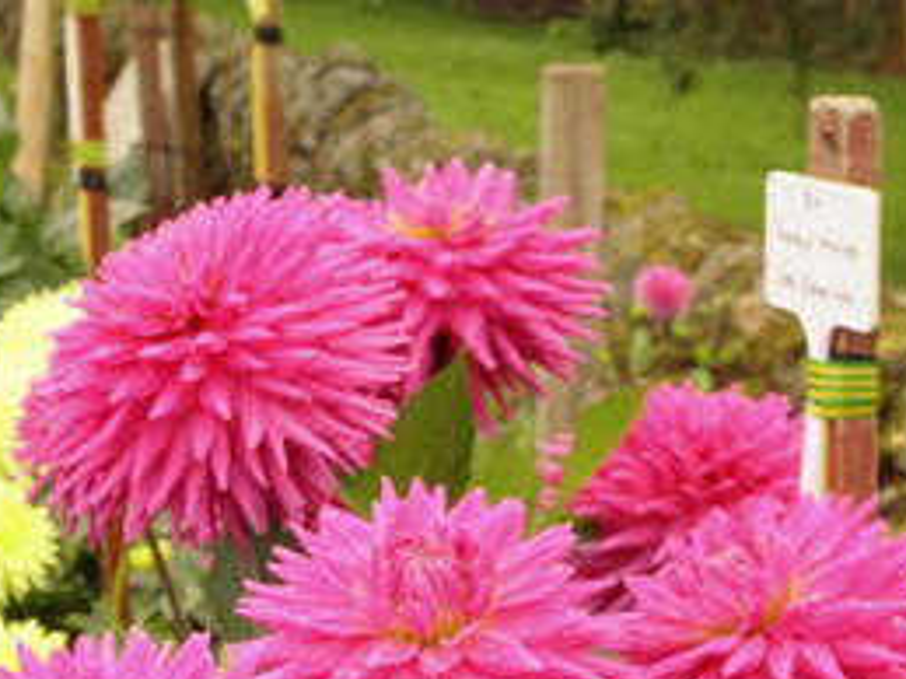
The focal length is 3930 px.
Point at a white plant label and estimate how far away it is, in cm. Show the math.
Pixel: (823, 271)
Edge pixels: (820, 180), (823, 484)
Size in the image = √((823 − 820)² + (484 − 180)²) = 304 px
True size ≈ 15.1 cm
Distance = focal length × true size ÷ size in the image = 3930 × 15.1 ÷ 304 = 195.2 cm
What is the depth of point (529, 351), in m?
2.075
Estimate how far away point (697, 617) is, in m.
1.752
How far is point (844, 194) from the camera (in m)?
1.912
